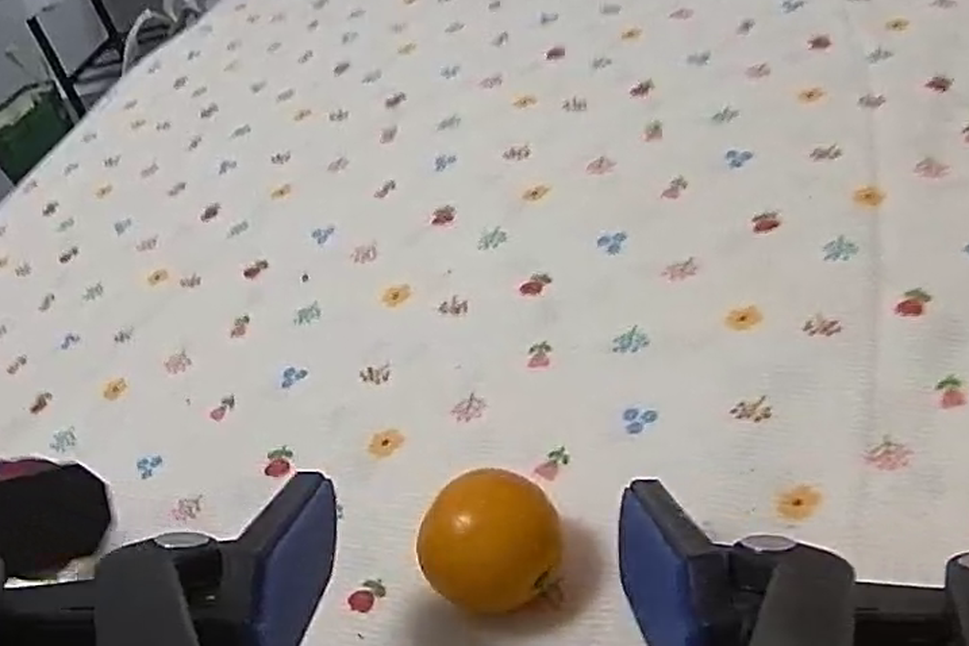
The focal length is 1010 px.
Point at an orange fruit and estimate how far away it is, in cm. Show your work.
Pixel: (487, 537)
Edges: (453, 602), (530, 480)
Span in pixels = sqrt((530 - 453)^2 + (602 - 480)^2) = 144 px
True span: about 2.5 cm
Distance from the camera = focal length * true span / span in pixels = 1010 * 2.5 / 144 = 17.5 cm
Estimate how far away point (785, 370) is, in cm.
19.6
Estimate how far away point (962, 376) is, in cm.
17.9
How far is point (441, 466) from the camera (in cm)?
20.5
